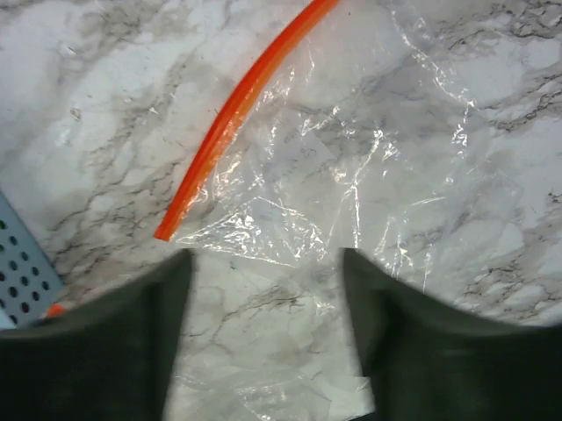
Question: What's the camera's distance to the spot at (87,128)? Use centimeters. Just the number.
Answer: 26.8

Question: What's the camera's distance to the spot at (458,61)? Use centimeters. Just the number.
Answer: 27.9

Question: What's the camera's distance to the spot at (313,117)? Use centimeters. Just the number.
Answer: 28.3

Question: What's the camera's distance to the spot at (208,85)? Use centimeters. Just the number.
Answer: 26.6

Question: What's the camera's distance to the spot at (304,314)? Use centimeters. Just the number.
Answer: 35.0

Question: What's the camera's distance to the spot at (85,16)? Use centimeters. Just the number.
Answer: 24.2

